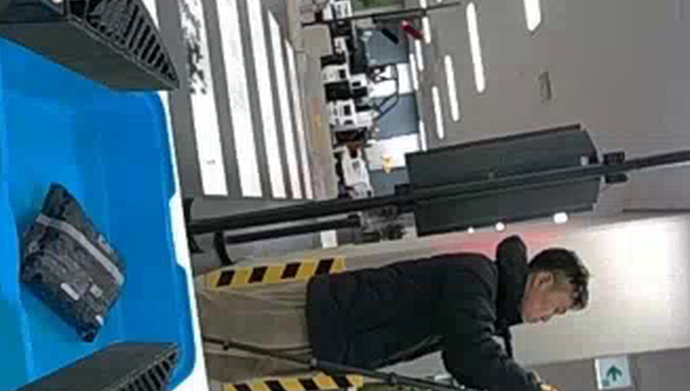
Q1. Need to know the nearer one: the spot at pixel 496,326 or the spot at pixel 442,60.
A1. The spot at pixel 496,326

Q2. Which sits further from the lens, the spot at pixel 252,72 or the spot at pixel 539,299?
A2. The spot at pixel 252,72

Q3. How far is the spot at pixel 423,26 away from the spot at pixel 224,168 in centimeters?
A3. 489cm

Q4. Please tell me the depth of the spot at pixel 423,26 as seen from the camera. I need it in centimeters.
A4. 695cm

